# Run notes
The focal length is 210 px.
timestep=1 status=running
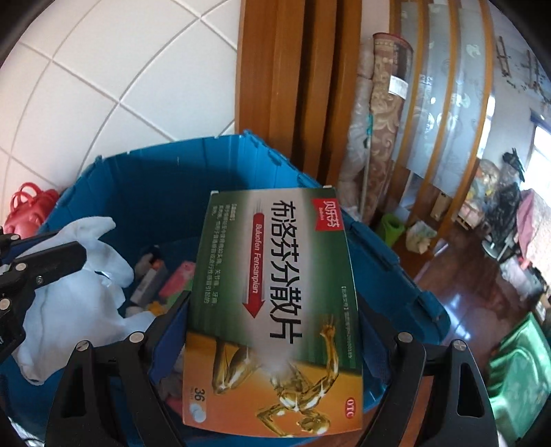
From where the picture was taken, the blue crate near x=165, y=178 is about 48.8 cm away.
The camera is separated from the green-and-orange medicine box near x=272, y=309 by 9.7 cm.
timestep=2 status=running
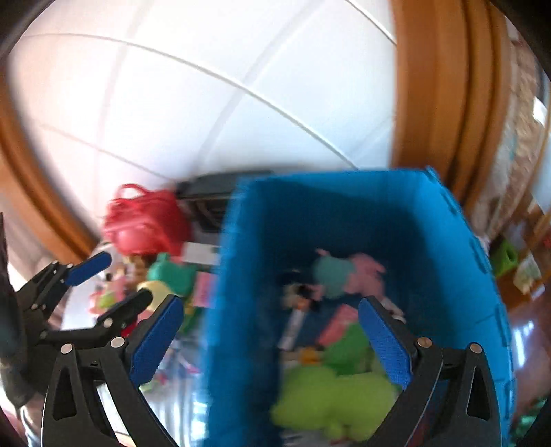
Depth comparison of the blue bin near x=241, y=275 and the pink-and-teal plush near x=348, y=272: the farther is the pink-and-teal plush.
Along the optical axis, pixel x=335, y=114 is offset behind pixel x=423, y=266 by 20.5 cm.
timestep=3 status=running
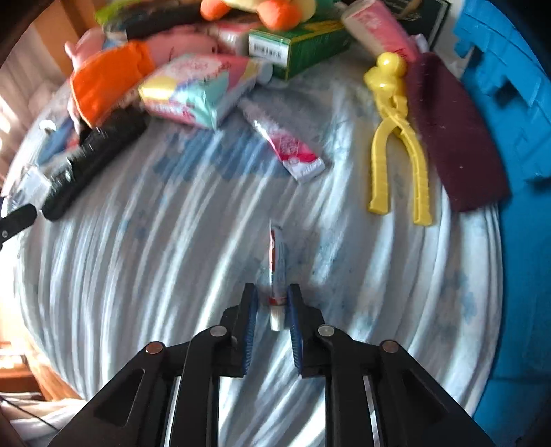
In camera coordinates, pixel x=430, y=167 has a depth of 13.9 cm.
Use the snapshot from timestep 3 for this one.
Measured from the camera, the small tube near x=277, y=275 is 12.2 cm away.
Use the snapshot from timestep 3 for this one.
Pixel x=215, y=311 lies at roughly 12.0 cm from the camera.
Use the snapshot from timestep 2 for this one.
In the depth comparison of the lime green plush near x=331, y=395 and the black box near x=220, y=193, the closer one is the lime green plush.
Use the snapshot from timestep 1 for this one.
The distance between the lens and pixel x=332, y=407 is 6.9 cm.
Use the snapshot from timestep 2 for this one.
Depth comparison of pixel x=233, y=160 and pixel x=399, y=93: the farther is pixel x=233, y=160.
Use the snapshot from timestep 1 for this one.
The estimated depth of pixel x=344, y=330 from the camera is 8.9 cm.
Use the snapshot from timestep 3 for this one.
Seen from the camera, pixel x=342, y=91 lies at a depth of 17.1 cm.
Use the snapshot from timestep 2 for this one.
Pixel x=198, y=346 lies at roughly 47.1 cm from the camera.
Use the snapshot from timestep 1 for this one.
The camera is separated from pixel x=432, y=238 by 96.4 cm.
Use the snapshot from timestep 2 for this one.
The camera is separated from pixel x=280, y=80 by 49.1 cm.
